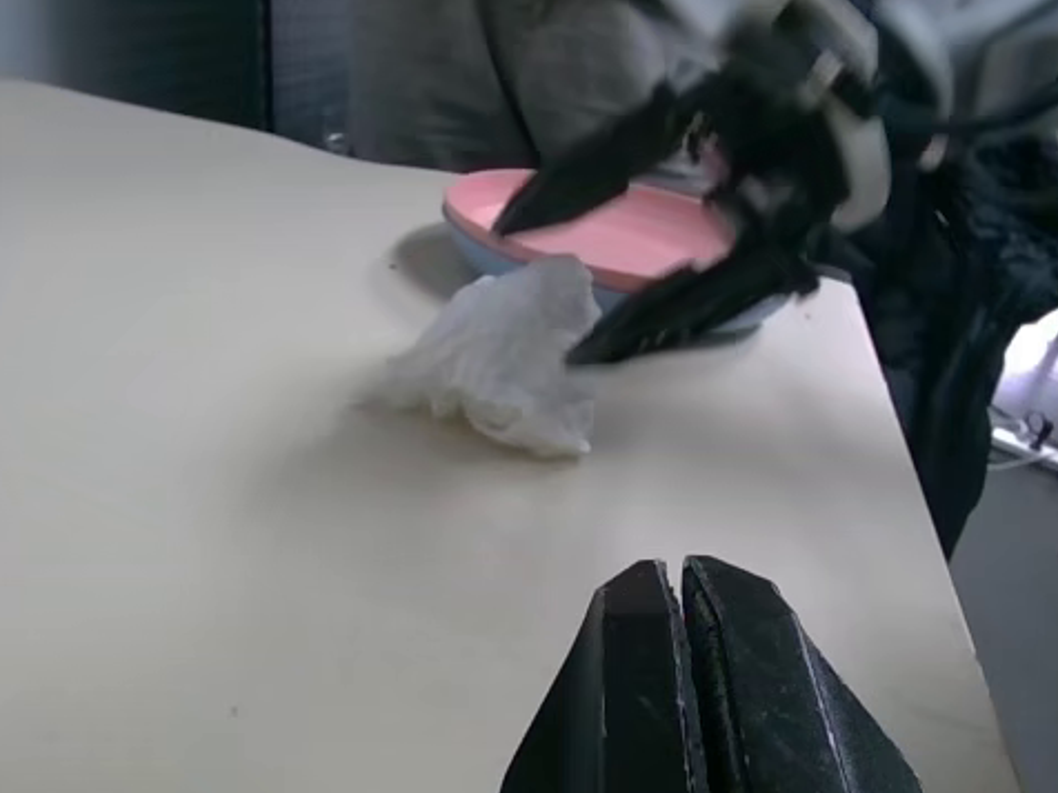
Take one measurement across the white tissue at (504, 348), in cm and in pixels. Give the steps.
Real size ≈ 5.9 cm
Edges: (478, 428), (531, 265)
Size in pixels = √((531 - 478)² + (428 - 265)²) = 171 px
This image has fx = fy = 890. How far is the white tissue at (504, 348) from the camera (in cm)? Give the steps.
Depth = focal length × real size / size in pixels = 890 × 5.9 / 171 = 30.7 cm
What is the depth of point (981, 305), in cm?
99.7
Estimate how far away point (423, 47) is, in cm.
81.4
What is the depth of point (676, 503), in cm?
29.9
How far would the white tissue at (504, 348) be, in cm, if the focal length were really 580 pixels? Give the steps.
Depth = focal length × real size / size in pixels = 580 × 5.9 / 171 = 20.0 cm
